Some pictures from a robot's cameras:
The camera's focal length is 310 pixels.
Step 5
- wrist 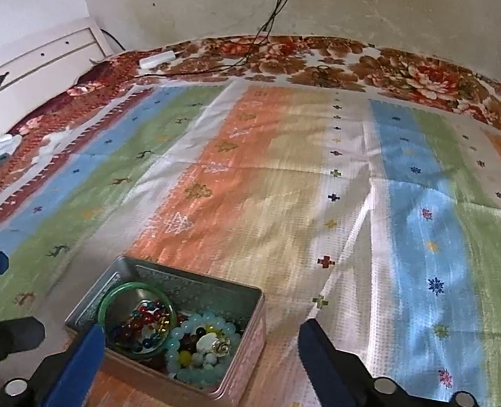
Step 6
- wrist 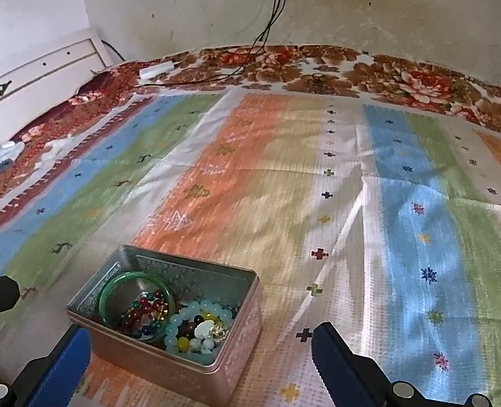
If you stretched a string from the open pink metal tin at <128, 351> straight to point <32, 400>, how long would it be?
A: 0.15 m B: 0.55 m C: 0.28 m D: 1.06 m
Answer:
A
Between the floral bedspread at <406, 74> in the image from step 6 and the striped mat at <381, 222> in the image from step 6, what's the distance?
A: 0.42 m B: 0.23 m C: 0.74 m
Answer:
C
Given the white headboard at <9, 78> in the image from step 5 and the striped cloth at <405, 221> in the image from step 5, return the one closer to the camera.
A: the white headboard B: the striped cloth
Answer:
B
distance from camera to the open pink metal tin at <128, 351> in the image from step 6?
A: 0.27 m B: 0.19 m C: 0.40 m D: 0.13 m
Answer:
B
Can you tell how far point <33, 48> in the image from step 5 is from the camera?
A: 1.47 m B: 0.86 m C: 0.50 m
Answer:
B
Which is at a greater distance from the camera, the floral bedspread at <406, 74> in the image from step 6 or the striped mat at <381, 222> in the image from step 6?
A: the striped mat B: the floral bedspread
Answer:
B
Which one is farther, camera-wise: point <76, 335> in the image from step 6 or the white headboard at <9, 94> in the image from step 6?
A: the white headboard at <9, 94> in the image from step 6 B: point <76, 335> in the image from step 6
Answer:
A
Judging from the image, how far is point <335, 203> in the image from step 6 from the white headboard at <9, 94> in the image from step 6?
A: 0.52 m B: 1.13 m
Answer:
B
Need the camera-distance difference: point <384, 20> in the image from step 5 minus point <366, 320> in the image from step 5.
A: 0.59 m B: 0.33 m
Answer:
A
